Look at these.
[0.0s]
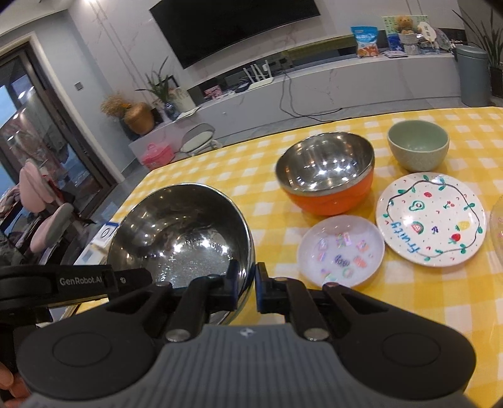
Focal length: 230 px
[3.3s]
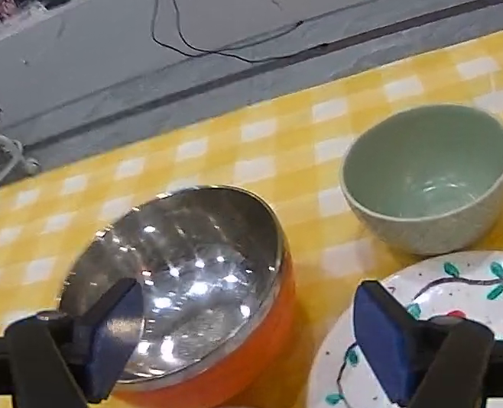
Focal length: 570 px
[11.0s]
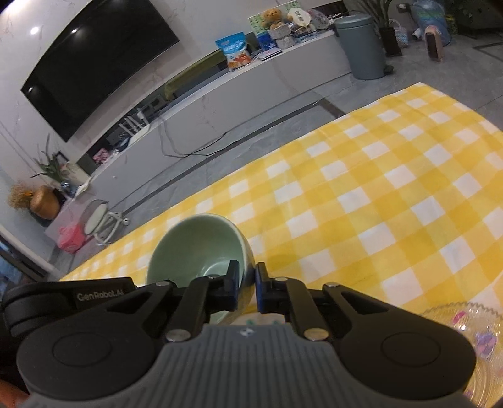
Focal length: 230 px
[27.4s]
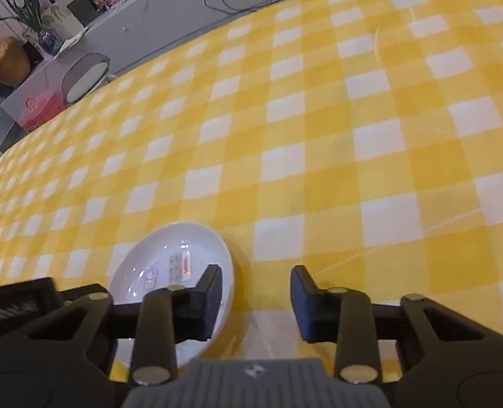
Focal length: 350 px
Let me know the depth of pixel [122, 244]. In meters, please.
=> 0.256 metres.
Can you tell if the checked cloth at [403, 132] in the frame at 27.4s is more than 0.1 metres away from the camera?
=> Yes.
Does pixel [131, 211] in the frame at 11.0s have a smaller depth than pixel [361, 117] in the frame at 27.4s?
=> No.
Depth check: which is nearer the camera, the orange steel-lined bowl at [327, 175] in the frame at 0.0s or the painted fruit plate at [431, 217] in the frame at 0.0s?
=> The painted fruit plate.
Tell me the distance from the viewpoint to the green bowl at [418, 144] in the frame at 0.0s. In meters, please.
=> 0.276 metres.
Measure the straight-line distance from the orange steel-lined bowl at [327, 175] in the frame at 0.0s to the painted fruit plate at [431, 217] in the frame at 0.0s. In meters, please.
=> 0.148 metres.
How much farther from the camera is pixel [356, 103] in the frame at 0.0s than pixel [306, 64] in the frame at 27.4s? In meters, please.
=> 1.100 metres.
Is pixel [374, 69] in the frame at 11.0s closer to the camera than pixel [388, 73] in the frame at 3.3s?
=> No.
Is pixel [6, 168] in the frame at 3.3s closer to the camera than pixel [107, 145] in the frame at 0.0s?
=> Yes.
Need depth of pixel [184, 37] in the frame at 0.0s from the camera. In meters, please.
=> 1.473 metres.
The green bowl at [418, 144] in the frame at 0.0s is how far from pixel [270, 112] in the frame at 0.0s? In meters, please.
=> 1.509 metres.
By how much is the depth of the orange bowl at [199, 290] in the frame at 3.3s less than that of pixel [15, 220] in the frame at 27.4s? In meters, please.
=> 0.093 metres.
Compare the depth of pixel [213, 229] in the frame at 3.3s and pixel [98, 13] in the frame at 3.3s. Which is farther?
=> Pixel [98, 13] in the frame at 3.3s.
